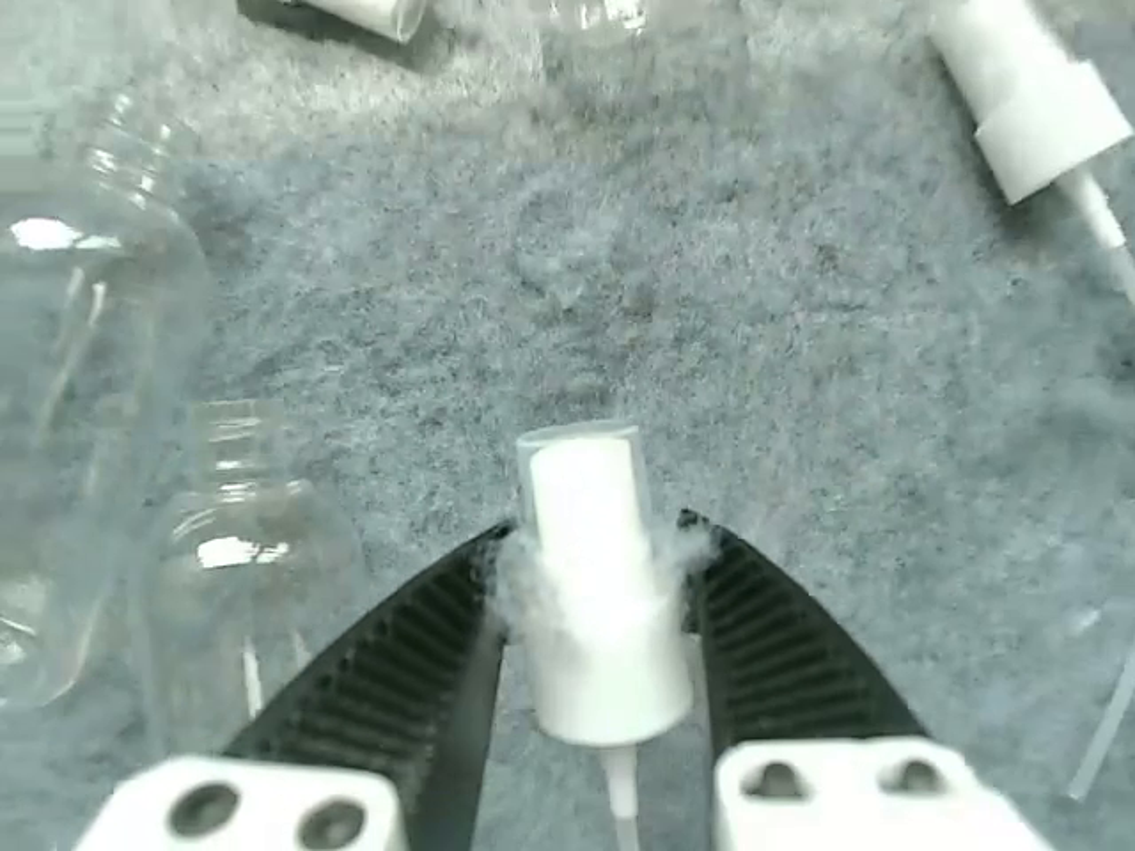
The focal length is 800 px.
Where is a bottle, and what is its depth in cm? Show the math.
Position in the image: (250, 589)
Edge pixels: (138, 584), (361, 562)
Apparent size = √((361 − 138)² + (584 − 562)²) = 224 px
Real size ≈ 4.6 cm
Depth = focal length × real size ÷ apparent size = 800 × 4.6 ÷ 224 = 16.4 cm
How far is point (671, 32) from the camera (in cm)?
16.5
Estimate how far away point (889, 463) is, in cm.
17.3
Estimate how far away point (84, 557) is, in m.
0.168
